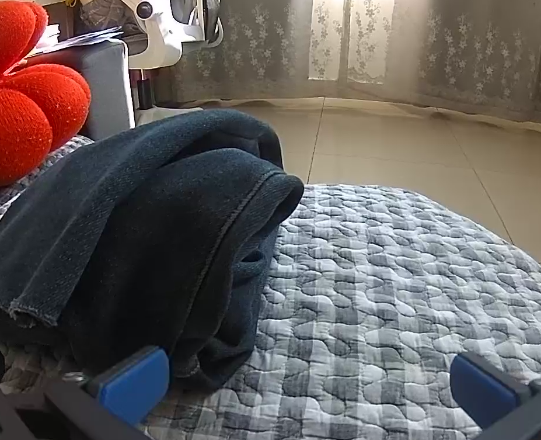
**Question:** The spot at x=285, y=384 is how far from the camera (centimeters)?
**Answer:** 25.5 cm

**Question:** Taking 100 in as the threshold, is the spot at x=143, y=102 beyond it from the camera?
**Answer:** no

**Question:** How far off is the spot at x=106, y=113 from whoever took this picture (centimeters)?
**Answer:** 80.1 cm

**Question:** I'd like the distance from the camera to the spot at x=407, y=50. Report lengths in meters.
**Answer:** 1.802 m

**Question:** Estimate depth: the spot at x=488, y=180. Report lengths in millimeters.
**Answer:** 1404 mm

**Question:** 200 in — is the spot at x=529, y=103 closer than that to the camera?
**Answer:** yes

